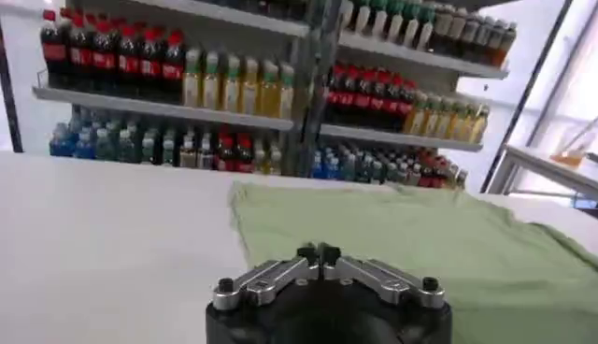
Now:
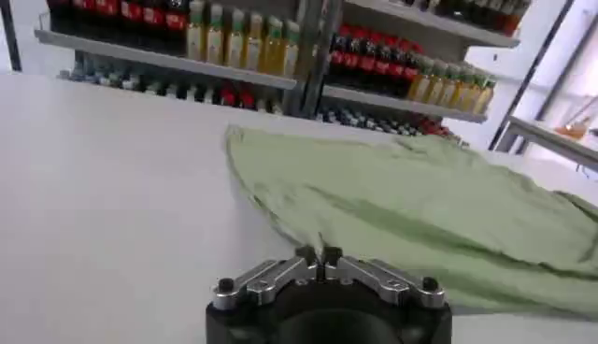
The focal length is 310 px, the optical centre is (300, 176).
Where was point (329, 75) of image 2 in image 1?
[325, 114]
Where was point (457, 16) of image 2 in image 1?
[446, 52]
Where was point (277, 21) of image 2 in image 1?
[272, 66]
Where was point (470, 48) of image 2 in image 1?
[461, 79]
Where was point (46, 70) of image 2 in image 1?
[43, 124]
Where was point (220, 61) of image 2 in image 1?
[216, 106]
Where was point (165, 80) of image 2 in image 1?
[162, 126]
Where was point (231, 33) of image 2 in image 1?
[227, 80]
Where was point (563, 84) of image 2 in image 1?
[552, 106]
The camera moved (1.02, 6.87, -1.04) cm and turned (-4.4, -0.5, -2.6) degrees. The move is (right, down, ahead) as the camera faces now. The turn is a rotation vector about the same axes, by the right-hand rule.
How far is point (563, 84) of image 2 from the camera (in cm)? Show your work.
Match in image 1: (552, 106)
Lens distortion: small
Corrected for the turn = (552, 106) rotated by (4.4, 0.5, 2.6) degrees = (565, 92)
Parallax in y = 92 - 84 = 8 px, too small to triangulate
Depth ≈ 230.6 cm
